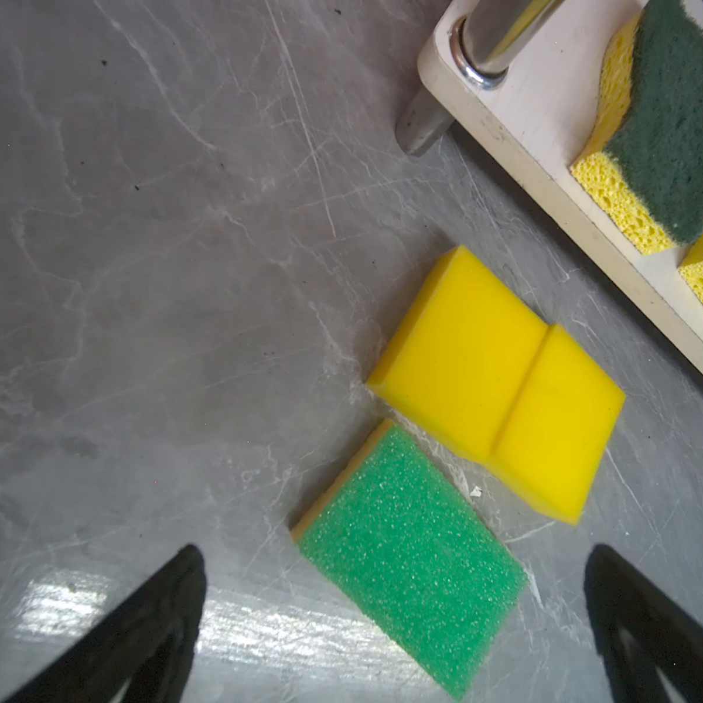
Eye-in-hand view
How far are you from the plain yellow foam sponge block at [483, 374]? Measure from the fingertips.
a. 63 cm
b. 37 cm
c. 22 cm
d. 13 cm
d
How far are you from the green sponge at [389, 533]? Measure from the fingertips.
a. 10 cm
b. 20 cm
a
